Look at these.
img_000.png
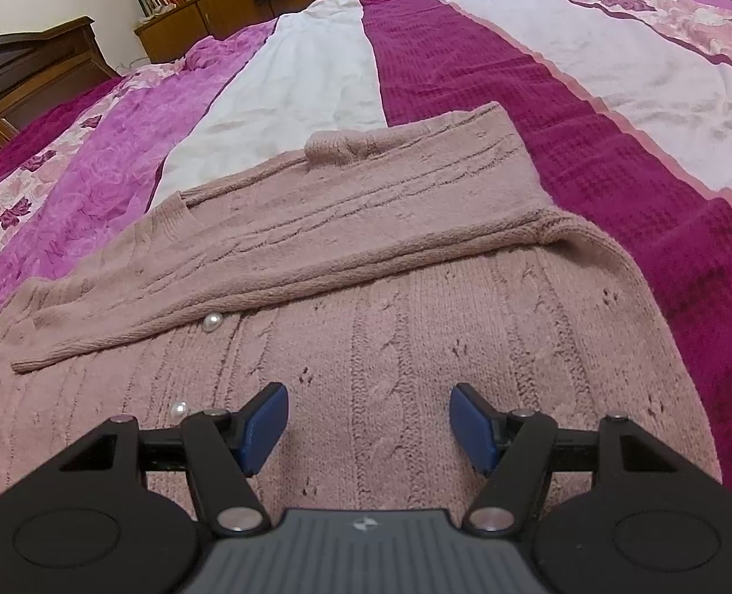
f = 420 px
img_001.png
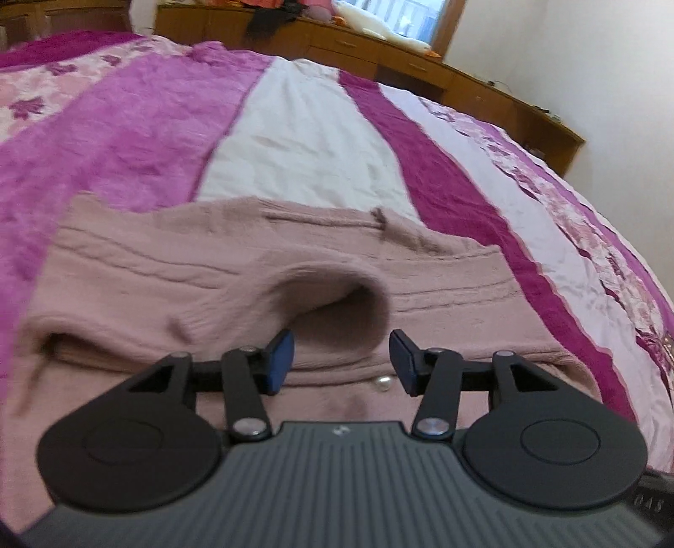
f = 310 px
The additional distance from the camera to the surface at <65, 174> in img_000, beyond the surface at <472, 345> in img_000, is 0.416 m.
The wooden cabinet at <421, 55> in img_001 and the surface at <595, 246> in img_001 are 2.103 m apart.
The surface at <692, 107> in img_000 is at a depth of 0.257 m.
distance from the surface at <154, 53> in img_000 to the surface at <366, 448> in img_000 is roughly 2.673 m
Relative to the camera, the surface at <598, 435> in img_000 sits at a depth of 0.082 m.
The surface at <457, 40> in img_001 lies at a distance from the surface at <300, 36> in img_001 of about 1.459 m.
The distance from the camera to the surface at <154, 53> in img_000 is 1.989 m.
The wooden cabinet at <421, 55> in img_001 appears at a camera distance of 1.961 m.
